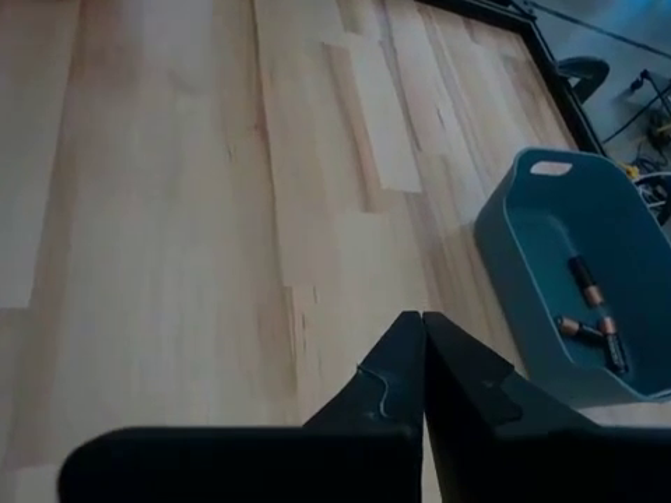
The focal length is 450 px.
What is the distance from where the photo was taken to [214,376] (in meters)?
0.263

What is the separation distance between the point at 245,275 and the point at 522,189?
251 mm

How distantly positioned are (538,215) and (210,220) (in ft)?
0.997

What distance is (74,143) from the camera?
307 millimetres

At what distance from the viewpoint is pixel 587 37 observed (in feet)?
9.778

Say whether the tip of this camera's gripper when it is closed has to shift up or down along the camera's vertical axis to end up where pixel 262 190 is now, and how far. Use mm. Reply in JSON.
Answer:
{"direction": "up", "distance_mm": 64}

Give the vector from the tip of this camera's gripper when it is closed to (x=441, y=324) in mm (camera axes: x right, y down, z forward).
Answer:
(3, -3, -11)

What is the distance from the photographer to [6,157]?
0.287 meters

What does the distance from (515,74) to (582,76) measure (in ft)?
0.341

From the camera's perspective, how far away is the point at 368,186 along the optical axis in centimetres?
37.8

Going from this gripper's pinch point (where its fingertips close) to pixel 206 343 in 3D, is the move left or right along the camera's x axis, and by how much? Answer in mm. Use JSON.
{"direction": "left", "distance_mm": 94}

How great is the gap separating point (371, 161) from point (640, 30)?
4.264m

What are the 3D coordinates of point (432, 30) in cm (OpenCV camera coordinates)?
(11.9, -27.0, 54.4)

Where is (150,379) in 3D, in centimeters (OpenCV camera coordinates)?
(-9.9, 6.9, 25.1)

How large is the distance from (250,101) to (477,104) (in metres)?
0.262

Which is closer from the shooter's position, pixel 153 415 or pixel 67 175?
pixel 153 415

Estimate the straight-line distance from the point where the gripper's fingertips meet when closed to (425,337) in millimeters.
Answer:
19

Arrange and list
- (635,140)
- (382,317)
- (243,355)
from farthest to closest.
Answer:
(635,140) > (382,317) > (243,355)

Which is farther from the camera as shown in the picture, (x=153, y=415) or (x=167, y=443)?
(x=153, y=415)

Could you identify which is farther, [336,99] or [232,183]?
[336,99]

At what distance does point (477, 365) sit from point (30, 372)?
24.1 cm

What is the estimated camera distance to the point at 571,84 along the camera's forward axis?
0.599 metres

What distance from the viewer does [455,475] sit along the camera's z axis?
0.236 feet

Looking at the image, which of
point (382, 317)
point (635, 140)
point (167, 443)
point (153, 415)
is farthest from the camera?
point (635, 140)

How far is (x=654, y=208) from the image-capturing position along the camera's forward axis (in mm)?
2019

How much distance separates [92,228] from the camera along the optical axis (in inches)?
11.13

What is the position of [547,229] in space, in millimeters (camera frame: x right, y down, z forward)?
(206, -21, 426)
